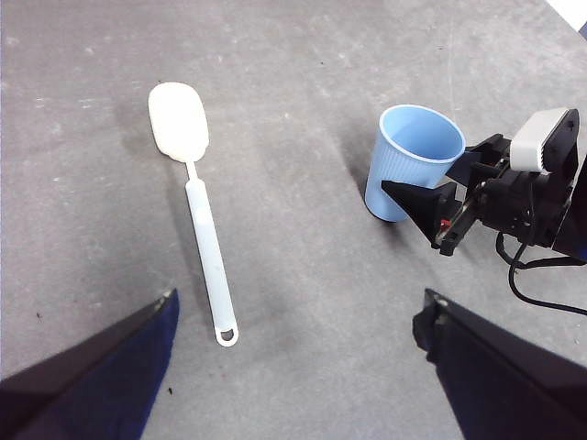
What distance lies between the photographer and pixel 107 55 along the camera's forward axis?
1.658ft

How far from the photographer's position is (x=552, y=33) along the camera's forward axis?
2.690 ft

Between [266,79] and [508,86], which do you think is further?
[508,86]

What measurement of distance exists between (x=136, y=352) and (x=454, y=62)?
70.9 cm

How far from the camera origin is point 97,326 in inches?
13.63

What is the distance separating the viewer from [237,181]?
45.9 cm

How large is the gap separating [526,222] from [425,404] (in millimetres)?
185

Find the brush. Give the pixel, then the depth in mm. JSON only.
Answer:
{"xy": [206, 248], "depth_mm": 389}

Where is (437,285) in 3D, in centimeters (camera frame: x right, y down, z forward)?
(14.8, 7.0, 45.1)

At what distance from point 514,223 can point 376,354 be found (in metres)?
0.169

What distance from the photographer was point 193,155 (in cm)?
43.2

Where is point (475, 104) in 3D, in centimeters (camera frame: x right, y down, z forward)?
(26.6, -17.8, 63.6)

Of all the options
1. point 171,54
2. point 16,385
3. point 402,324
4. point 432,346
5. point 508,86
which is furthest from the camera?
point 508,86

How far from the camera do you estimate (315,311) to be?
0.401m

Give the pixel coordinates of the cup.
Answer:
[413, 151]

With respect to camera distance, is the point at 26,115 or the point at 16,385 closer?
the point at 16,385

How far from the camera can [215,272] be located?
0.380m

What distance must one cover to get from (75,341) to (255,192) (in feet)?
0.720

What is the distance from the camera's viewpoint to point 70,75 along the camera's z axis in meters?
0.475
